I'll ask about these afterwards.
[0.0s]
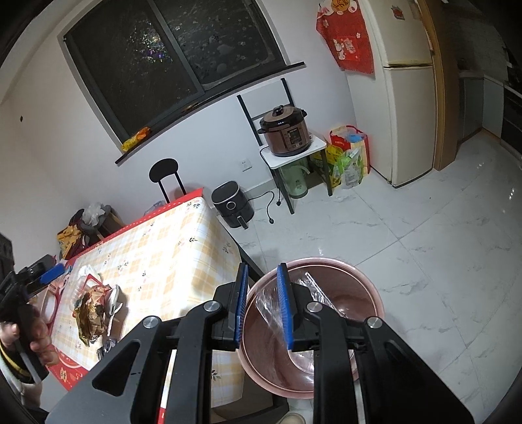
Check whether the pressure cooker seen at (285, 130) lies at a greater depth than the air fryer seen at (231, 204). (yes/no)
No.
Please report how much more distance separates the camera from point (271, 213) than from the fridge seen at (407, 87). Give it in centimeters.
~83 centimeters.
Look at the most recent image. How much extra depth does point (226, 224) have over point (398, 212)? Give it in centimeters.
~54 centimeters.
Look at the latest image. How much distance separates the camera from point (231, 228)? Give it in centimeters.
~160 centimeters.
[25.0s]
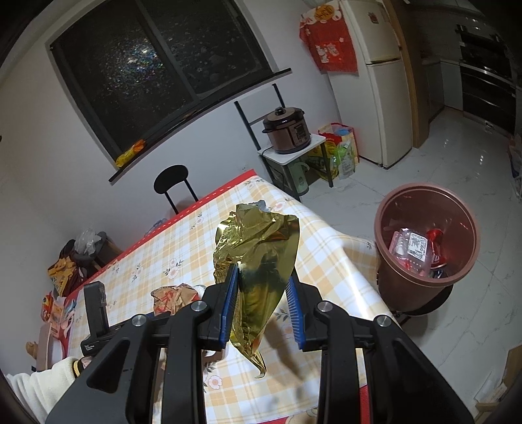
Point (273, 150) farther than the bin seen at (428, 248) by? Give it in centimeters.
~106 centimeters.
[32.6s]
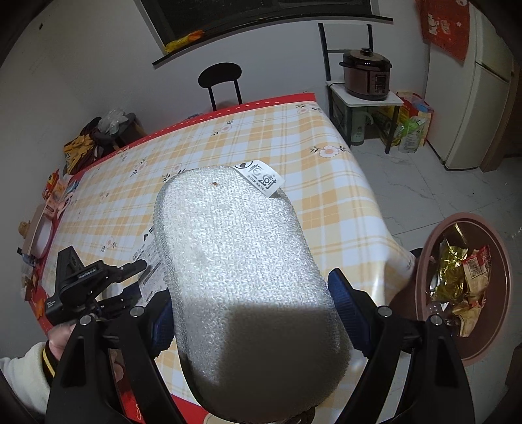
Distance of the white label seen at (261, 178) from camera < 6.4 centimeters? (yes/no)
No.
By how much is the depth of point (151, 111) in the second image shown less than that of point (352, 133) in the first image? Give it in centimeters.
22 centimeters.
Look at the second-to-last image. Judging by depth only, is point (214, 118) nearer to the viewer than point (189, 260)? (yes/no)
No.
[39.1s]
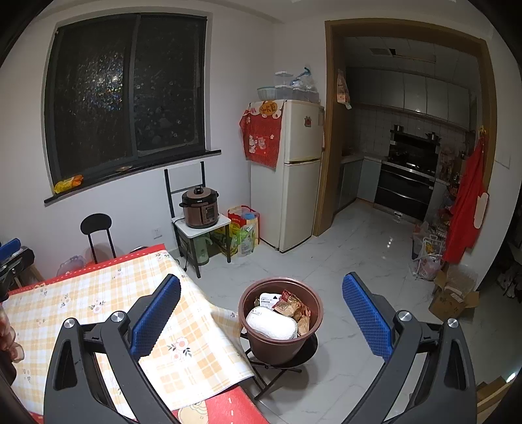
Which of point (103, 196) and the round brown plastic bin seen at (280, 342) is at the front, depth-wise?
The round brown plastic bin seen at (280, 342).
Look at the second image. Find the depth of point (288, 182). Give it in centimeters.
~137 centimeters.
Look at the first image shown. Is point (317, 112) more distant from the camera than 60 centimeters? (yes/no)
Yes.
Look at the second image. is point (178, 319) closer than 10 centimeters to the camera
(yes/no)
Yes.
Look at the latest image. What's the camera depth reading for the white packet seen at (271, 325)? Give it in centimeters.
~52 centimeters.
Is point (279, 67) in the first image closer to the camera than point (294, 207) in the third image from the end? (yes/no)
No.
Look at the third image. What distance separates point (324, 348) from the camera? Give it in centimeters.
~8 centimeters.
